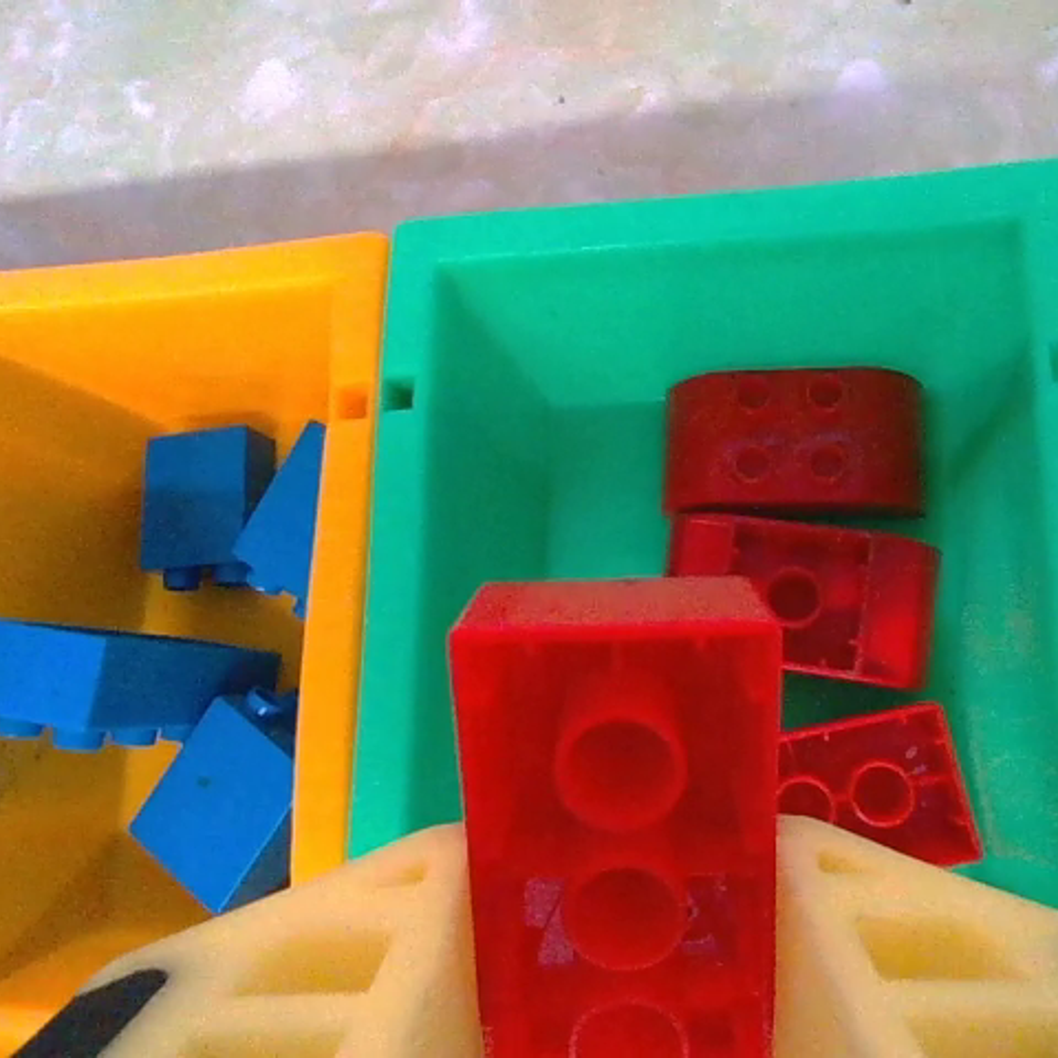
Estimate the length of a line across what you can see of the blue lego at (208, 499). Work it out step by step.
True size ≈ 3.9 cm
Edges: (208, 430), (208, 571)
Size in pixels = 571 - 430 = 141 px
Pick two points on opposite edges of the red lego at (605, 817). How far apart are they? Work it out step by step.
True size ≈ 2.8 cm
Edges: (466, 817), (774, 817)
Size in pixels = 774 - 466 = 308 px
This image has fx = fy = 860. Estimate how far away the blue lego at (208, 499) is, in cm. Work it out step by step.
Depth = focal length * true size / size in pixels = 860 * 3.9 / 141 = 23.8 cm
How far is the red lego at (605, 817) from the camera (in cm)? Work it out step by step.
Depth = focal length * true size / size in pixels = 860 * 2.8 / 308 = 7.8 cm
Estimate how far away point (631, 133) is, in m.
0.243
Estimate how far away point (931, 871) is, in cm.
7.6
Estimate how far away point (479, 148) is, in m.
0.254
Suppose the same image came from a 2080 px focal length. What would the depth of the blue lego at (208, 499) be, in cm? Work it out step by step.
Depth = focal length * true size / size in pixels = 2080 * 3.9 / 141 = 57.5 cm
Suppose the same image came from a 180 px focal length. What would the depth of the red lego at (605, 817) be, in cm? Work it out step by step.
Depth = focal length * true size / size in pixels = 180 * 2.8 / 308 = 1.6 cm
